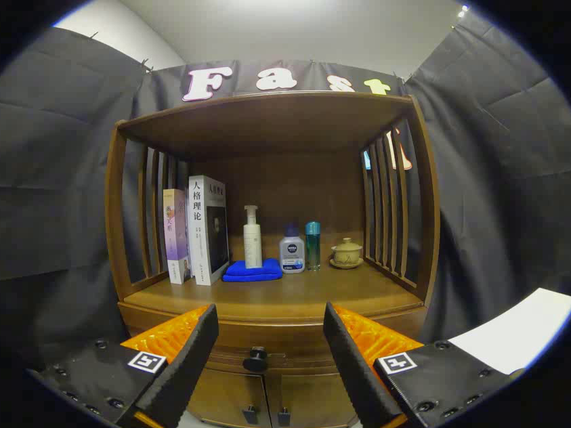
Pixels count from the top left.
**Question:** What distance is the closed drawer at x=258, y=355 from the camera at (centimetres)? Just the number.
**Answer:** 26.2

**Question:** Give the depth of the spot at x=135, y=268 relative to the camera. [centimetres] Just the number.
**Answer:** 74.5

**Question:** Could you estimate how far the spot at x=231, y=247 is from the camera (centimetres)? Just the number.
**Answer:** 63.2

